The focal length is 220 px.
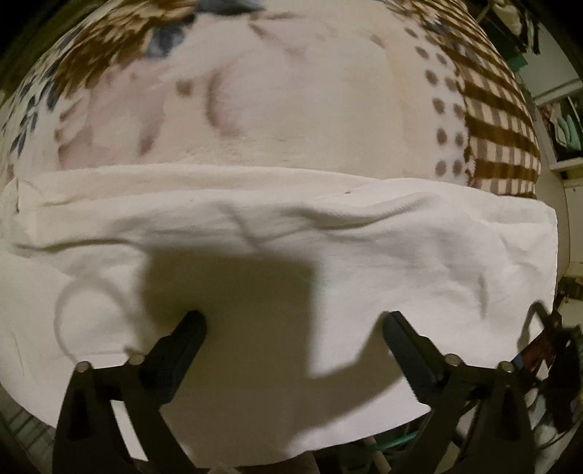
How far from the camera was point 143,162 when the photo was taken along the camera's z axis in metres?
0.092

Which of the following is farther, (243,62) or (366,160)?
(366,160)

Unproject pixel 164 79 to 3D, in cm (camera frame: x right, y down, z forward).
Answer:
(-6.6, -8.7, 7.4)

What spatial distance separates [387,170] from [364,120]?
3.0 centimetres

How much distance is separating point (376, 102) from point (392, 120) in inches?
0.55

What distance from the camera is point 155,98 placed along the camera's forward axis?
77mm

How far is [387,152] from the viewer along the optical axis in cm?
10.6

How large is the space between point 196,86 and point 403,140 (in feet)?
0.372

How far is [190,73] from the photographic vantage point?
0.076 meters

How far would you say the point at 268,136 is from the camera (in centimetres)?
9.9

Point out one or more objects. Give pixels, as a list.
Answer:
- white pants [292, 233]

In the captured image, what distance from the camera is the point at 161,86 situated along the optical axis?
0.247ft

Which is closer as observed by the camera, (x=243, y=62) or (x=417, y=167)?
(x=243, y=62)

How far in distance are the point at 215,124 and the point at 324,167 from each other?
59 millimetres

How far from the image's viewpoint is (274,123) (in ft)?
0.311

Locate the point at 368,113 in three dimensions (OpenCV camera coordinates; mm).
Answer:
(40, -72, 97)

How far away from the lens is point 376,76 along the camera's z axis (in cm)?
9.1
